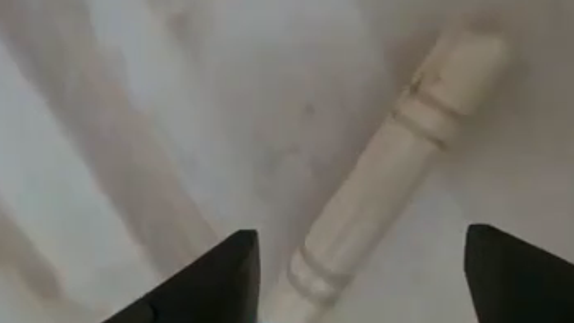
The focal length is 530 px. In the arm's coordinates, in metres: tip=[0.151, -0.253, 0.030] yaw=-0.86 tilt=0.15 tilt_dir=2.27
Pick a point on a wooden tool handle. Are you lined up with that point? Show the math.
Wooden tool handle: pixel (391, 174)
Going straight down, the gripper lands at: (365, 190)
Offset right in the picture: about 0.006 m
Offset up in the picture: about 0.004 m
Picture right, in the arm's axes = (cos(yaw), sin(yaw)) = (cos(-0.86), sin(-0.86)) = (0.652, -0.758)
Picture up, in the arm's axes = (-sin(yaw), cos(yaw)) = (0.758, 0.652)
Move = offset right * picture right + offset up * picture up = 0.006 * (0.652, -0.758) + 0.004 * (0.758, 0.652) = (0.007, -0.002) m
New position = tip + move = (0.151, -0.253) + (0.007, -0.002) = (0.158, -0.255) m
Distance to move = sqrt(0.007^2 + (-0.002)^2) = 0.007 m
Lined up (within 0.02 m)? 0.007 < 0.02, so yes
